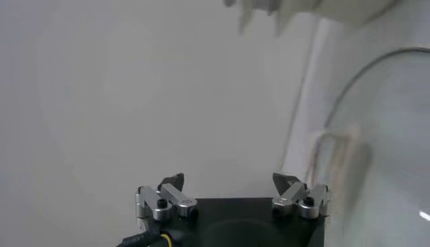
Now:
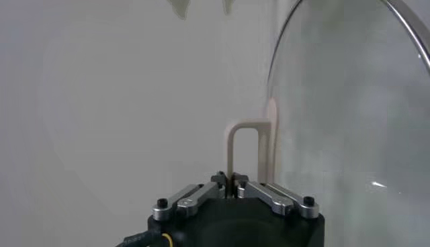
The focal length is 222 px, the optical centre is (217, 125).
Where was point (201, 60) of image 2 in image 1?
[242, 63]
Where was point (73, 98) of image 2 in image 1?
[126, 74]
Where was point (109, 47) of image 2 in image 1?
[165, 37]
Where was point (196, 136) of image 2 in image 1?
[223, 128]
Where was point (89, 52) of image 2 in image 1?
[148, 38]
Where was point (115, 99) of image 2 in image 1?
[161, 81]
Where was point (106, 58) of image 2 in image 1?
[161, 45]
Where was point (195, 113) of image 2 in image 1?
[226, 108]
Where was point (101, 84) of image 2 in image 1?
[152, 67]
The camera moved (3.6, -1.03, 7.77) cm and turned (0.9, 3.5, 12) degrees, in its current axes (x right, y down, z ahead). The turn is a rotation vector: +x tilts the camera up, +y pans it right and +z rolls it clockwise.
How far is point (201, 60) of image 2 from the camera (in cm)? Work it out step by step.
In image 1: (242, 63)
Lens distortion: small
Corrected for the turn = (242, 63) rotated by (-0.9, -3.5, -12) degrees = (215, 65)
Disparity in x = 215 - 201 = 14 px
Pixels from centre = 215 - 217 = -2 px
Depth = (focal length * move right - pixels from centre * move ahead) / disparity = (222 * 3.6 - (-2) * 7.77) / 14 = (799.2 - (-15.54)) / 14 = 814.74 / 14 = 58.2 cm
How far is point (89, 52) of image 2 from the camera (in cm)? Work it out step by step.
In image 1: (148, 38)
Lens distortion: small
Corrected for the turn = (148, 38) rotated by (-0.9, -3.5, -12) degrees = (117, 58)
Disparity in x = 117 - 89 = 28 px
Pixels from centre = 117 - 217 = -100 px
Depth = (focal length * move right - pixels from centre * move ahead) / disparity = (222 * 3.6 - (-100) * 7.77) / 28 = (799.2 - (-777)) / 28 = 1576.2 / 28 = 56.3 cm
